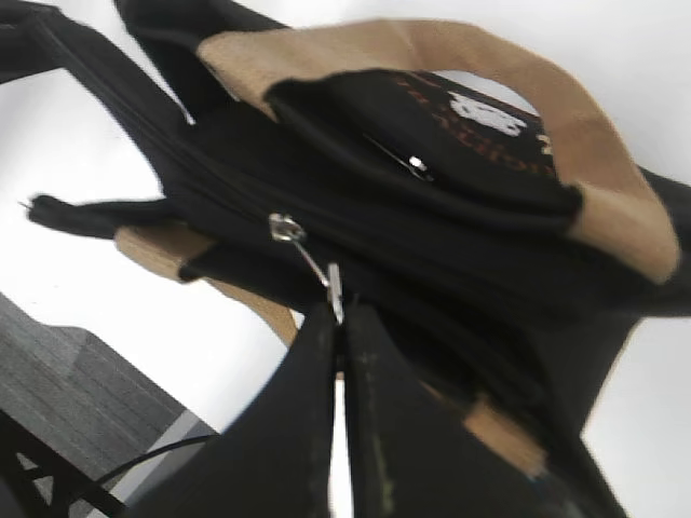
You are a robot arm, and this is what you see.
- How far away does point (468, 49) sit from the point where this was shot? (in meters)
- About 0.285 meters
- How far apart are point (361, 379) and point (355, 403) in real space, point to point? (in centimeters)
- About 0.4 centimeters
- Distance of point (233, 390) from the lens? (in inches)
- About 15.2 inches
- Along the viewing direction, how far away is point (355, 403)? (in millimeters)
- About 86 millimeters
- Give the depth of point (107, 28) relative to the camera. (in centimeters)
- About 40.4 centimeters
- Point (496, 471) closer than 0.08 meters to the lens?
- Yes
